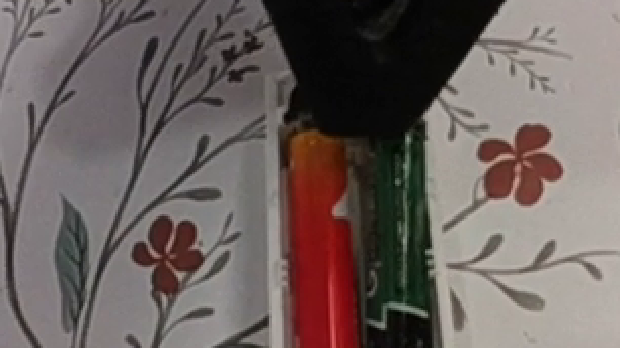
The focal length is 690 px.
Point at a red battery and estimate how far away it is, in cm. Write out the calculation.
Pixel: (321, 253)
Endpoints: (291, 257), (354, 254)
Apparent size = √((354 - 291)² + (257 - 254)²) = 63 px
Actual size ≈ 1.0 cm
Depth = focal length × actual size / apparent size = 690 × 1.0 / 63 = 11.0 cm
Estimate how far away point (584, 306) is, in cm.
12.6
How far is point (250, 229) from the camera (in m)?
0.136
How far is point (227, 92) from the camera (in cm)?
15.0
